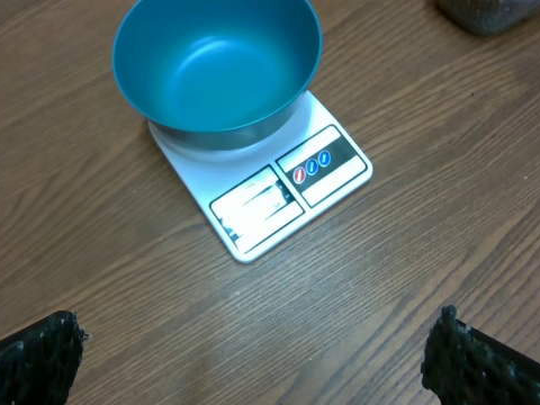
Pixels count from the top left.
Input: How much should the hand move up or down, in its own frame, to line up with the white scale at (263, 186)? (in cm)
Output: down: 5.9
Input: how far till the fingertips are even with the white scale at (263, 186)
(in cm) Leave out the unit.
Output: 23.3
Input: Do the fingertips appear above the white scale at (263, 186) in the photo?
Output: nope
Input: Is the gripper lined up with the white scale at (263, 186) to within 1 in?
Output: nope
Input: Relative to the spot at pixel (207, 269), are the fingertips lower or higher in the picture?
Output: lower
